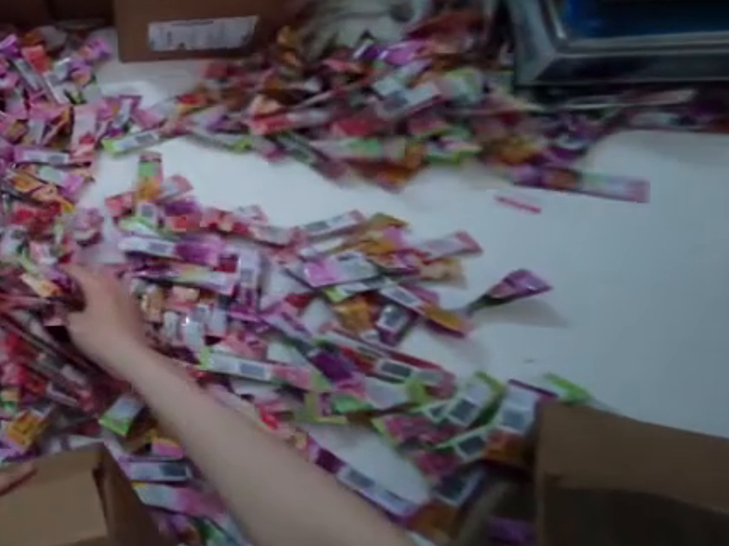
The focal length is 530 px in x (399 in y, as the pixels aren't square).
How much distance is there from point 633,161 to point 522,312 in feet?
0.88

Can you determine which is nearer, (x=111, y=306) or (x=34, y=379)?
(x=111, y=306)

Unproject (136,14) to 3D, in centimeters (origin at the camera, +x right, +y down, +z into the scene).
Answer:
(-22.5, -42.4, 62.2)

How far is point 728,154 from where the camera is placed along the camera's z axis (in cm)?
92.6

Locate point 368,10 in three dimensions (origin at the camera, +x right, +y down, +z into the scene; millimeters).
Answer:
(20, -417, 745)

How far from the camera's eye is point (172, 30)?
66.6 cm

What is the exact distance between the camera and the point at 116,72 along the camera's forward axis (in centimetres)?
70.5

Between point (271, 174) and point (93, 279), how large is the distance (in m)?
0.35

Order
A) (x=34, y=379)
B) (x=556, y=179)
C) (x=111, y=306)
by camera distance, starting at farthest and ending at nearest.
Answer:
(x=556, y=179) → (x=34, y=379) → (x=111, y=306)

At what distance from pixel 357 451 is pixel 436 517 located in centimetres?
8.1

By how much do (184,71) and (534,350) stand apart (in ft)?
1.85

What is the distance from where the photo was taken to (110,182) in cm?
64.0

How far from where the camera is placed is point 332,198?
2.401 ft

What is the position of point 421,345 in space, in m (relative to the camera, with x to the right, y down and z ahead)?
(0.049, 0.094, 0.689)

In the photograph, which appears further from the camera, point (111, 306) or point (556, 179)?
point (556, 179)

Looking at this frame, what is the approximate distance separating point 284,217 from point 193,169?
0.429 feet

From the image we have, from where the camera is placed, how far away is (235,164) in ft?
2.33

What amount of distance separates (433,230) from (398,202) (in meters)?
0.05

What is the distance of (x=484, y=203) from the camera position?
2.563 ft

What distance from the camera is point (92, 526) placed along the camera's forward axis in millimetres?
318

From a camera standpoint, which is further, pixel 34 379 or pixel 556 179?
pixel 556 179

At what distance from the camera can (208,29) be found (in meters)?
0.68

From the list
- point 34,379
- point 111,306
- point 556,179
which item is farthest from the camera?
point 556,179
